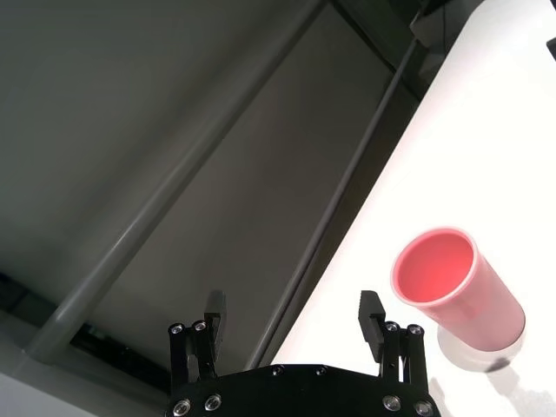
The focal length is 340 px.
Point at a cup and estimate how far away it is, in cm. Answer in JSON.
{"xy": [443, 277], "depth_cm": 27.0}
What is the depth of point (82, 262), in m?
0.747
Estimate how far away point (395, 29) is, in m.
1.454
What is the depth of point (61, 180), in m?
0.753
